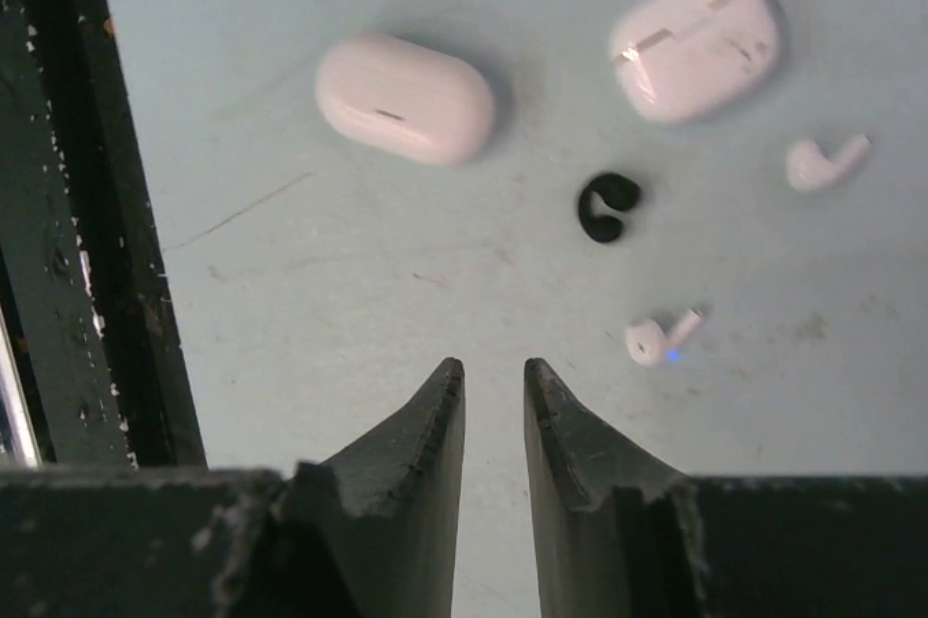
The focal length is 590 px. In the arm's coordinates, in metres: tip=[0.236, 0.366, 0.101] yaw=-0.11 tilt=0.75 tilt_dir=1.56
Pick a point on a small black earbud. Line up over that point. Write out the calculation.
Small black earbud: at (620, 195)
Going straight down, the gripper lands at: (516, 311)
Offset right in the picture ≈ 0.039 m
Offset up in the picture ≈ 0.046 m
Picture right, in the arm's axes = (cos(yaw), sin(yaw)) = (cos(-0.11), sin(-0.11)) = (0.994, -0.110)
Picture up, in the arm's axes = (-sin(yaw), cos(yaw)) = (0.110, 0.994)
Move = offset right × picture right + offset up × picture up = 0.039 × (0.994, -0.110) + 0.046 × (0.110, 0.994) = (0.044, 0.041) m
Goal = tip + move = (0.236, 0.366) + (0.044, 0.041) = (0.280, 0.407) m
Distance to move = √(0.044² + 0.041²) = 0.060 m
Already lined up (within 0.02 m)? 0.060 ≥ 0.02, so no
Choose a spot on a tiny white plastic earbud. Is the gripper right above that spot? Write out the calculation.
Tiny white plastic earbud: at (653, 345)
Going straight down, the gripper lands at: (516, 311)
Offset right in the picture ≈ 0.054 m
Offset up in the picture ≈ -0.011 m
Picture right, in the arm's axes = (cos(yaw), sin(yaw)) = (cos(-0.11), sin(-0.11)) = (0.994, -0.110)
Picture up, in the arm's axes = (-sin(yaw), cos(yaw)) = (0.110, 0.994)
Move = offset right × picture right + offset up × picture up = 0.054 × (0.994, -0.110) + (-0.011) × (0.110, 0.994) = (0.052, -0.017) m
Goal = tip + move = (0.236, 0.366) + (0.052, -0.017) = (0.288, 0.349) m
Distance to move = √(0.052² + (-0.017)²) = 0.055 m
Lined up (within 0.02 m)? 0.055 ≥ 0.02, so no
